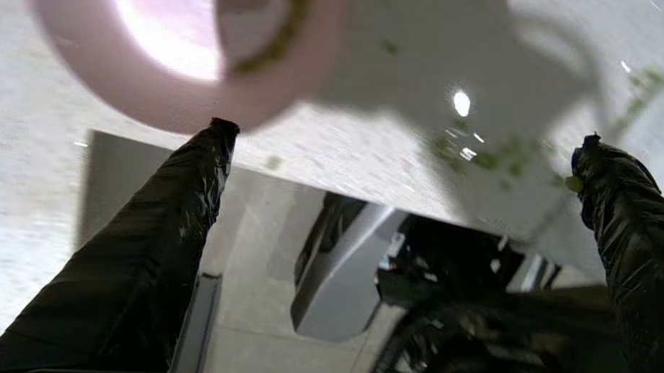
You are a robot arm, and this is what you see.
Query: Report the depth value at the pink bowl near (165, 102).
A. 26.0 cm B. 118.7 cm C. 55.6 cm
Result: A
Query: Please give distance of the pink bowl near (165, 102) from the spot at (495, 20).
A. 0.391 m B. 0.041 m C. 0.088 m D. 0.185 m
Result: D
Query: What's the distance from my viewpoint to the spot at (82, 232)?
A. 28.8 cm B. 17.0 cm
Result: A
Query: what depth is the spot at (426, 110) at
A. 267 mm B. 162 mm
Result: A
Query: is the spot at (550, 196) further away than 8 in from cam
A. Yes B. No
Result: A
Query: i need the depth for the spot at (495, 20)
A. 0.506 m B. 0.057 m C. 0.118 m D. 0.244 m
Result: D
